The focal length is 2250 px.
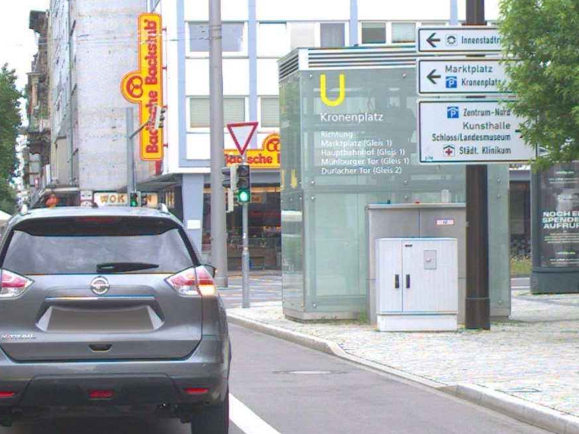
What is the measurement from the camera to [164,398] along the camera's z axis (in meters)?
14.4

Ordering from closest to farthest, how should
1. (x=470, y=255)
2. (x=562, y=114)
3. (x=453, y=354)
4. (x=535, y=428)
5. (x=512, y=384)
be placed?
1. (x=535, y=428)
2. (x=512, y=384)
3. (x=453, y=354)
4. (x=562, y=114)
5. (x=470, y=255)

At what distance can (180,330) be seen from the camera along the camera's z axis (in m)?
14.5

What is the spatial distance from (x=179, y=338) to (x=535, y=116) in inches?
758

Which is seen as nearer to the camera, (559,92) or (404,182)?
(559,92)

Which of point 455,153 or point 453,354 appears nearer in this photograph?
point 453,354

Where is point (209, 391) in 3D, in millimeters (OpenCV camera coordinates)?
(-511, 1115, 14424)

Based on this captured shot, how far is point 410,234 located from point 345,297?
1.72 m

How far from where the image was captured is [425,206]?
36211mm

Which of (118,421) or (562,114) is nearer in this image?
(118,421)

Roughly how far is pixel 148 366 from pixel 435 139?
22.2 meters

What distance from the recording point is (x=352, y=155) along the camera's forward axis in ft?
118

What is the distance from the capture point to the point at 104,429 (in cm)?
1465

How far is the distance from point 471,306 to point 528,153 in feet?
8.12

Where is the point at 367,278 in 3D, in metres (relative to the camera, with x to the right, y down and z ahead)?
(1.26, 0.97, 36.05)

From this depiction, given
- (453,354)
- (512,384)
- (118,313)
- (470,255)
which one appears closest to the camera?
(118,313)

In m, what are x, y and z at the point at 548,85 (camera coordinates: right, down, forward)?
(3.42, -1.72, 29.76)

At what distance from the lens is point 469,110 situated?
33010 mm

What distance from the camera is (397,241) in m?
35.0

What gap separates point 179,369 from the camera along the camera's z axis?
1439 cm

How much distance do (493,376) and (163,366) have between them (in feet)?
31.5

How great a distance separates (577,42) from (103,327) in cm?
1557

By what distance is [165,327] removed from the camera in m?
14.3
